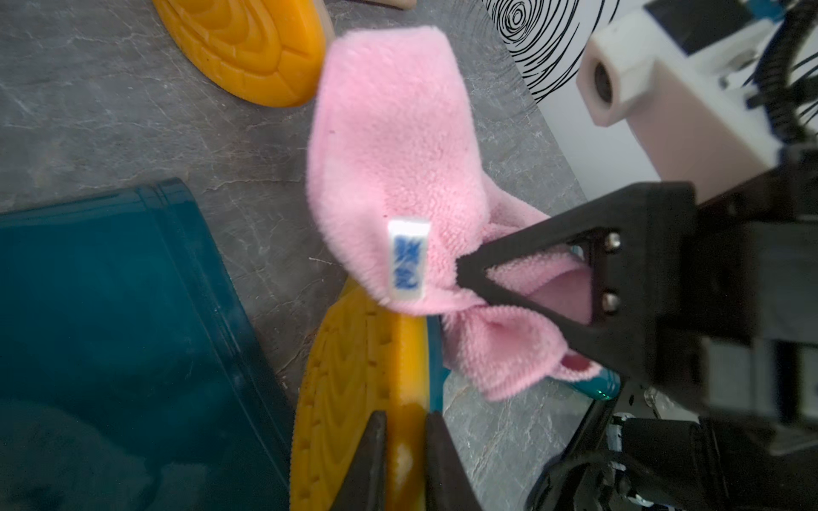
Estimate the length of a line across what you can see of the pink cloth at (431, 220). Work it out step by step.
Physical size ≈ 14.3 cm
Opposite edges: (332, 45), (526, 387)
Size in the image = √((526 - 332)² + (387 - 45)²) = 393 px
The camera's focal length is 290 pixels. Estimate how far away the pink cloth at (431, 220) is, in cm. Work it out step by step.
Distance = focal length × physical size / size in the image = 290 × 14.3 / 393 = 10.6 cm
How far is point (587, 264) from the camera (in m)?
0.12
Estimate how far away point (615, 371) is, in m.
0.10
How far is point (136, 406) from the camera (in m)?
0.11
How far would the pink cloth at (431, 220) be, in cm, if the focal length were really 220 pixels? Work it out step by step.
Distance = focal length × physical size / size in the image = 220 × 14.3 / 393 = 8.0 cm
